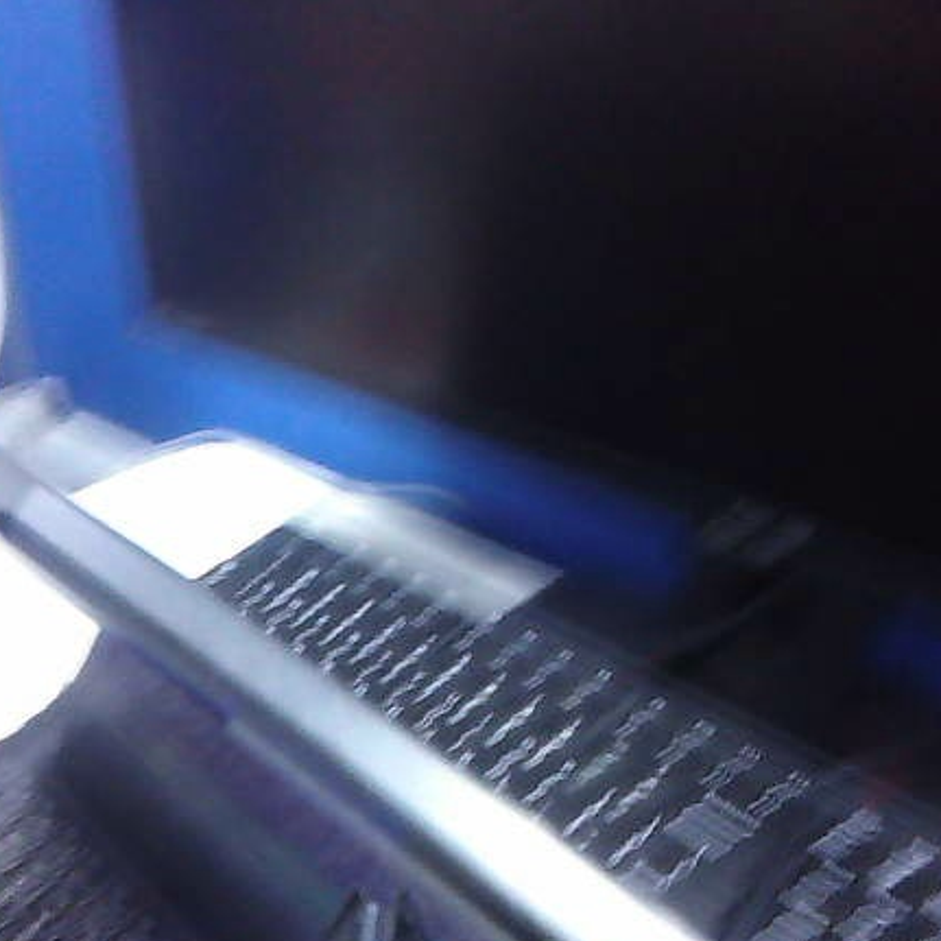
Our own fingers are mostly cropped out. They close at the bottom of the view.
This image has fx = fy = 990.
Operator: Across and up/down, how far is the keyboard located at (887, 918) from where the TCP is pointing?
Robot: Correction is 141 mm right and 200 mm down.
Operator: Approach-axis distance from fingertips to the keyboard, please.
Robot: Approx. 150 mm.
